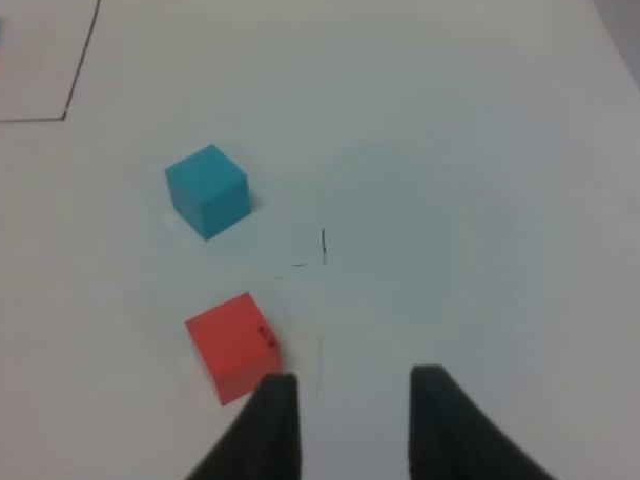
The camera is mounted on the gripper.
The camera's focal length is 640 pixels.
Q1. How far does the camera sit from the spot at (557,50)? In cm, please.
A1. The depth is 59.6cm.

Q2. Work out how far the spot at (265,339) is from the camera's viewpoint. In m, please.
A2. Around 0.357m.

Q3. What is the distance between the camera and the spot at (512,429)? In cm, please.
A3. Depth: 36.9cm.

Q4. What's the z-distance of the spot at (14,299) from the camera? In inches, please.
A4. Roughly 16.2in from the viewpoint.

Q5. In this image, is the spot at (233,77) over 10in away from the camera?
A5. yes

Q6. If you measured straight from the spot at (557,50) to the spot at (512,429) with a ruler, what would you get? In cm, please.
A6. It's about 38.0cm.

